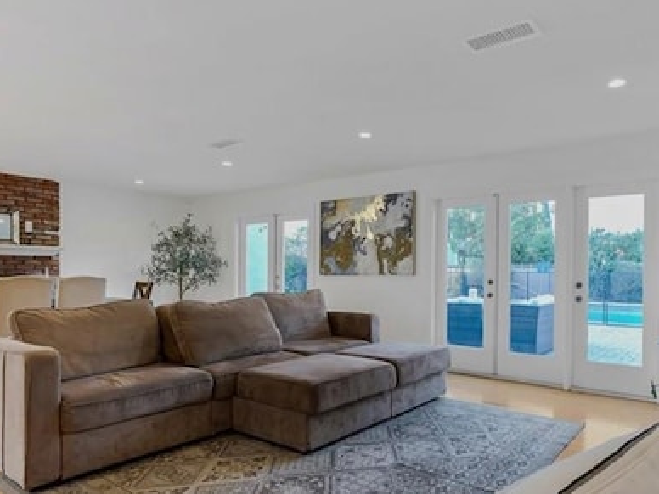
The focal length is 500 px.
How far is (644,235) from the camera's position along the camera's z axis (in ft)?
13.0

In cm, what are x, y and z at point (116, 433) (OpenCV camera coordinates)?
(-114, 102, 282)

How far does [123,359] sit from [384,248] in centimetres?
326

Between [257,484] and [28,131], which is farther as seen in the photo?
[28,131]

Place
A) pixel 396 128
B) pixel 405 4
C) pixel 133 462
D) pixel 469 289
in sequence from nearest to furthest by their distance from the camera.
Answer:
pixel 405 4 < pixel 133 462 < pixel 396 128 < pixel 469 289

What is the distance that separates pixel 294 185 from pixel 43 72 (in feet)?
12.9

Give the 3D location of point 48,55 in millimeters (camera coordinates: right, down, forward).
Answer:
(-1535, -1058, 3058)

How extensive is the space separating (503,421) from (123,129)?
3936mm

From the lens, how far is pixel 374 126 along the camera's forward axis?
165 inches

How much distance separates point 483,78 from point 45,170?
5.60 metres

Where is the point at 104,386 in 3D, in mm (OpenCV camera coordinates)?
(-1209, 770, 2864)

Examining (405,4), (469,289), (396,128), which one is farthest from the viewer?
(469,289)

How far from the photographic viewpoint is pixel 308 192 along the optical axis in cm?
686

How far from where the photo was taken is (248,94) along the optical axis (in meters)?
3.58

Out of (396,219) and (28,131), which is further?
(396,219)

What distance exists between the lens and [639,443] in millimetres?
657

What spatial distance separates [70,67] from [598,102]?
3.40 m

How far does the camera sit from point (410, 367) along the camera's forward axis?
11.9ft

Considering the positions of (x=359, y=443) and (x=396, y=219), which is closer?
(x=359, y=443)

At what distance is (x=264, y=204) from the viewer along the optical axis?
750cm

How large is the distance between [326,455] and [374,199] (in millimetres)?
3664

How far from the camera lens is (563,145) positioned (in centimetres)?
444

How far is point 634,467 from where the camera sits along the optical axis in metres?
0.60
